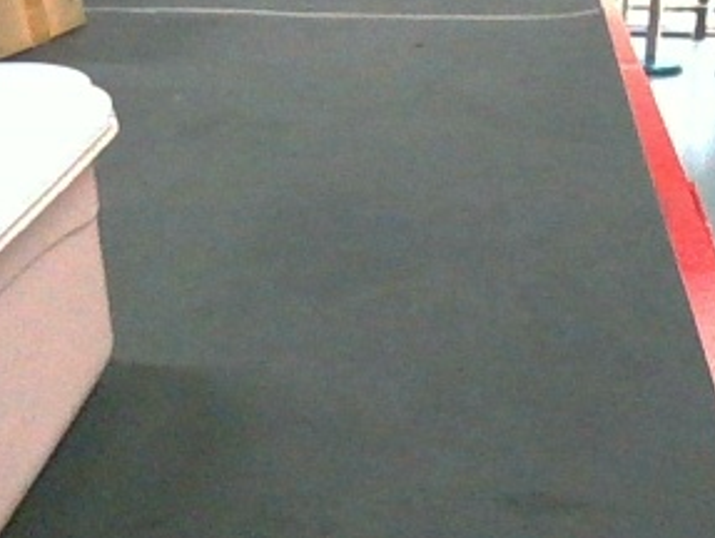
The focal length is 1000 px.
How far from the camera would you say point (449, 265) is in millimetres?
705

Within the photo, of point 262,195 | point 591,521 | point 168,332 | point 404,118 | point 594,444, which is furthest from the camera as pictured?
point 404,118

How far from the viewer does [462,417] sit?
20.53 inches

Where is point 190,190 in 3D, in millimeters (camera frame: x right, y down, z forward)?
(-138, -63, 869)

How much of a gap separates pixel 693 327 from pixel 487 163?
13.36 inches

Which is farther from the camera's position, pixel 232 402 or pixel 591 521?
pixel 232 402

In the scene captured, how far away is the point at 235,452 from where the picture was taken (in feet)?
1.65

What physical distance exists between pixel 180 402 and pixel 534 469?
19.8cm

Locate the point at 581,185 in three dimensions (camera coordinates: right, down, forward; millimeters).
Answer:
(190, -70, 846)

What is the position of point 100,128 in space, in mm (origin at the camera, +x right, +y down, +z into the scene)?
(-120, -65, 500)

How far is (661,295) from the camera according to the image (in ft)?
2.12

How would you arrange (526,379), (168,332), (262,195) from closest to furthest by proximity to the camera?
(526,379), (168,332), (262,195)

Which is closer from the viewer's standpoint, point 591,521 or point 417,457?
point 591,521

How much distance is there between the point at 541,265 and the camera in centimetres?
69.8

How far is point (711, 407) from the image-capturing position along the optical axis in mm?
517

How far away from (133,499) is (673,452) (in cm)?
26.3

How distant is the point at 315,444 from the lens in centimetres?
50.6

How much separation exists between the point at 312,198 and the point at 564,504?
44.5 cm

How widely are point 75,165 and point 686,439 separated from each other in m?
0.32

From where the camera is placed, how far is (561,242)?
73.4 centimetres

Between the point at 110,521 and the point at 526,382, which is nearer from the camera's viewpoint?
the point at 110,521

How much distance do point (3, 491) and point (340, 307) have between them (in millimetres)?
268

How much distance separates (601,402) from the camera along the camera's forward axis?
52.7cm
